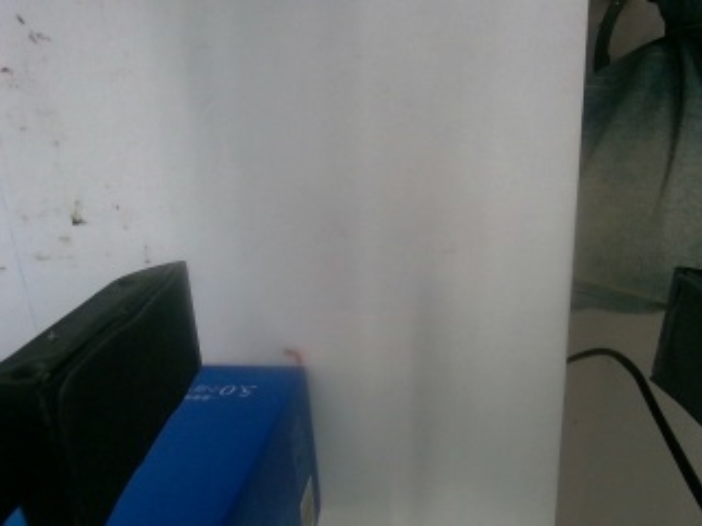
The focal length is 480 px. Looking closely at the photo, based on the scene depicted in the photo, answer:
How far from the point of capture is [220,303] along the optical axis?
26.3 centimetres

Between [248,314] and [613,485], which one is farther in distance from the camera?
[613,485]

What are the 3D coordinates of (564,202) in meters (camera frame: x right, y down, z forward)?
(0.103, -0.029, 0.224)

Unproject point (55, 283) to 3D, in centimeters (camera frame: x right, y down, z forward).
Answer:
(-16.4, 1.2, 27.4)

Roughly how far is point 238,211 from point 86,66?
0.100m

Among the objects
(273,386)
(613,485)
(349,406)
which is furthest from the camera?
(613,485)

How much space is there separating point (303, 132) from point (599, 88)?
0.274 m

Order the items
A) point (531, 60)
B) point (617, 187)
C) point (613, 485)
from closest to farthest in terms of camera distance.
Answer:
1. point (531, 60)
2. point (617, 187)
3. point (613, 485)

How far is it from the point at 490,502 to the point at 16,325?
0.294 meters

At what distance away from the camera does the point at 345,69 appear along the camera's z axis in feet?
0.730

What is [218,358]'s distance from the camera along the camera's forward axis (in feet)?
0.891

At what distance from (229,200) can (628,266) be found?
283 millimetres

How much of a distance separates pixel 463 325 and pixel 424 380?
0.126 ft

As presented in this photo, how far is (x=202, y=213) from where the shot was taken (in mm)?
251

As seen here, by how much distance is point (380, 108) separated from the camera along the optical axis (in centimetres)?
22.5

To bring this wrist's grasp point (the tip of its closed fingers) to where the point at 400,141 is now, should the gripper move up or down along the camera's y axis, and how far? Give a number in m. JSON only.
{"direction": "up", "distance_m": 0.066}

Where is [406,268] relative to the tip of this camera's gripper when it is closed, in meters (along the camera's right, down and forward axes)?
(0.013, -0.005, 0.130)

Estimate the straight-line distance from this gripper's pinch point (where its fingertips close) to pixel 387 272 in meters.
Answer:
0.132

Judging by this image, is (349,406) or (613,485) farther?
(613,485)

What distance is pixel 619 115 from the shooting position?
1.125ft

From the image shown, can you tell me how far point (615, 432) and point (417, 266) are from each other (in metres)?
0.970

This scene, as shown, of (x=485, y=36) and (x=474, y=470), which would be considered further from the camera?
(x=474, y=470)

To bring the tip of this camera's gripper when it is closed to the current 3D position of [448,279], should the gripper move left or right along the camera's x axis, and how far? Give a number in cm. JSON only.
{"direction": "right", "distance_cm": 3.4}

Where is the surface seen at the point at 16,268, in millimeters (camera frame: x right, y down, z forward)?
(-186, 3, 275)

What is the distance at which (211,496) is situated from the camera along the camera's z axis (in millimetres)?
173

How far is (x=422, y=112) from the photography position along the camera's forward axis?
0.223m

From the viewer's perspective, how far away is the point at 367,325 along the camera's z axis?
0.254 metres
